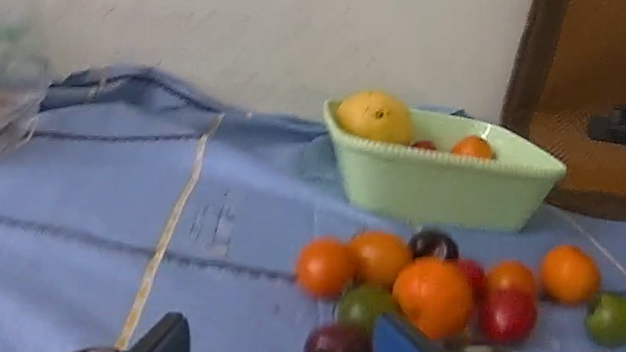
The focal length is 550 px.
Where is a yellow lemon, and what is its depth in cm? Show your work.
Pixel: (376, 117)
Edge pixels: (332, 108), (412, 122)
Span in the image = sqrt((412 - 332)**2 + (122 - 108)**2) = 81 px
Real span ~ 6.8 cm
Distance = focal length * real span / span in the image = 550 * 6.8 / 81 = 46.2 cm
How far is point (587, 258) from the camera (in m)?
0.28
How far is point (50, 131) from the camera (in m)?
0.42
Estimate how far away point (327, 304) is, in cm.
26.0
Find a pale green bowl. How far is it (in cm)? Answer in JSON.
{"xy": [445, 190], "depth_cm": 34.5}
